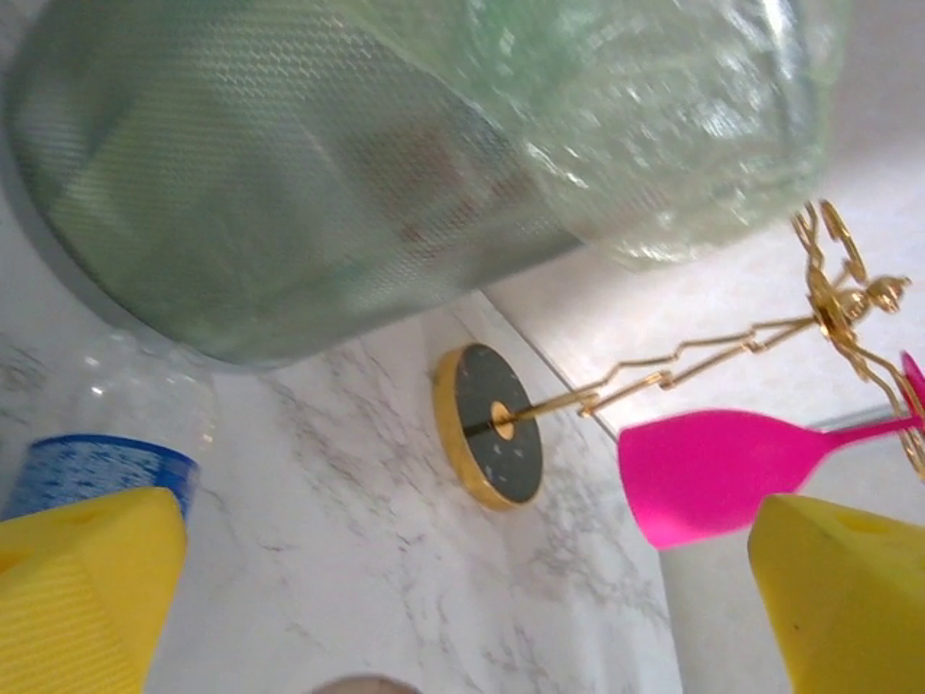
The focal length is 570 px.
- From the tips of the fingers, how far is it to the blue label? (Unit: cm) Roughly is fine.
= 16
